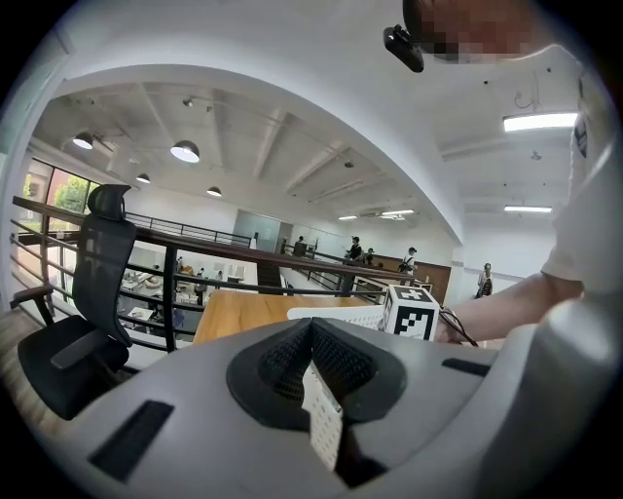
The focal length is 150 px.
Depth estimate for the spot at pixel (274, 134), please.
From the viewpoint of this photo, the spot at pixel (274, 134) is 3.14 meters away.
Taking 4 meters as the threshold, is the spot at pixel (270, 193) beyond it from the camera? (yes/no)
Yes
I'm trying to tell which is farther from the camera, the spot at pixel (422, 228) or the spot at pixel (242, 308).
Of the spot at pixel (422, 228) and the spot at pixel (242, 308), the camera is farther from the spot at pixel (422, 228).
Give me the range from the camera to the spot at pixel (242, 222).
The spot at pixel (242, 222) has a depth from the camera of 6.25 meters.
Can you tell how far the spot at pixel (281, 205) is from the camera?
The spot at pixel (281, 205) is at a depth of 6.52 meters.
What distance separates the spot at pixel (226, 145) from the camera?
Relative to the camera, the spot at pixel (226, 145) sits at a depth of 3.80 meters.
